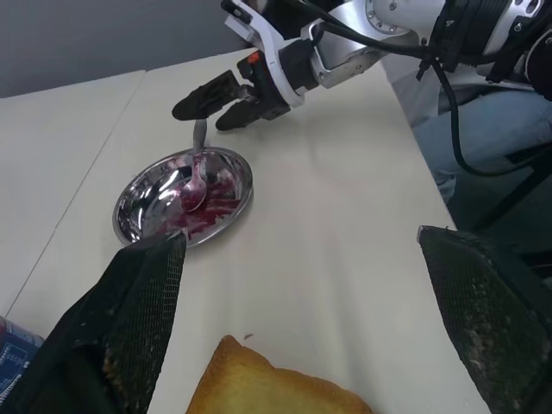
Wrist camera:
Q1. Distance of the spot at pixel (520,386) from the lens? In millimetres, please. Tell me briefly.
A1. The range from the camera to the spot at pixel (520,386) is 62 mm.

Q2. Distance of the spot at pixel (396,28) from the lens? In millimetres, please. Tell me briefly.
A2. The range from the camera to the spot at pixel (396,28) is 268 mm.

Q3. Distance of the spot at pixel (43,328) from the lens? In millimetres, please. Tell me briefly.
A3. The range from the camera to the spot at pixel (43,328) is 284 mm.

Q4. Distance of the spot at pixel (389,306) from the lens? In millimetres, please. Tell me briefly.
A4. The range from the camera to the spot at pixel (389,306) is 235 mm.

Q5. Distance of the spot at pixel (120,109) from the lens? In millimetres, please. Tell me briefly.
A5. The range from the camera to the spot at pixel (120,109) is 536 mm.

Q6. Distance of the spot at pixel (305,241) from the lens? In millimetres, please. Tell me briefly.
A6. The range from the camera to the spot at pixel (305,241) is 287 mm.

